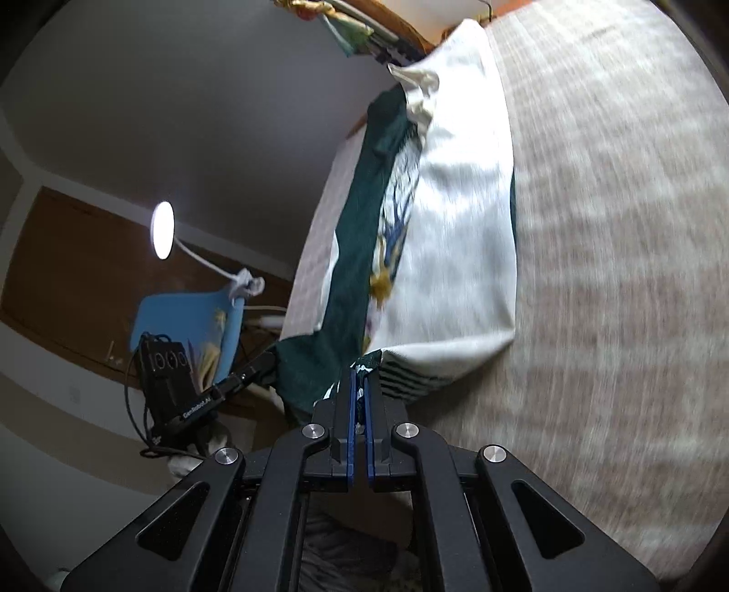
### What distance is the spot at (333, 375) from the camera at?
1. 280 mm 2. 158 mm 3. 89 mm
1.

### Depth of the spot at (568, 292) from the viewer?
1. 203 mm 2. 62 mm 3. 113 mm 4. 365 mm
3.

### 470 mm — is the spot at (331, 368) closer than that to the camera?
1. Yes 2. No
1.

